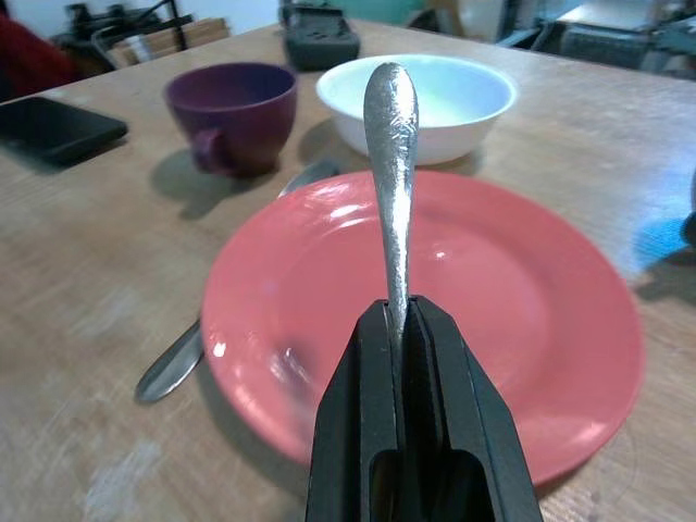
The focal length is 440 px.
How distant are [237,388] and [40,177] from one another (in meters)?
0.281

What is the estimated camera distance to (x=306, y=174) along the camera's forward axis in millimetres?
302

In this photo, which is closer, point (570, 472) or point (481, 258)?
point (570, 472)

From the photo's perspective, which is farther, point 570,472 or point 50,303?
point 50,303

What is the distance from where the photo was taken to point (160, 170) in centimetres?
34.7

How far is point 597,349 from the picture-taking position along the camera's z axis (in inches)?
7.39

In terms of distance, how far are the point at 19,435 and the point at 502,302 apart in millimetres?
217

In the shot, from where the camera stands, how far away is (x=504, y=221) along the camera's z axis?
0.255m

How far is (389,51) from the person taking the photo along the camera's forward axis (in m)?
0.581

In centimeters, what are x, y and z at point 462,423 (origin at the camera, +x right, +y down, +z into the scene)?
(1.7, 2.6, 6.7)

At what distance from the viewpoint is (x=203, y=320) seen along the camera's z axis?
0.195 meters

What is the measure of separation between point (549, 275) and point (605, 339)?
45mm

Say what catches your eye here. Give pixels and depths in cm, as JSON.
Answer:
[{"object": "white bowl", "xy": [435, 98], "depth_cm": 39.7}]

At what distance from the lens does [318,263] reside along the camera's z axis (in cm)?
23.8

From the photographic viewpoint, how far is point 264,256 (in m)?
0.234

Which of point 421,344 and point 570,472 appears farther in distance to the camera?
point 570,472

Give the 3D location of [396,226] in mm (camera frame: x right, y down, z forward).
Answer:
(12, -7, 111)

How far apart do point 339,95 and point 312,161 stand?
0.206 feet
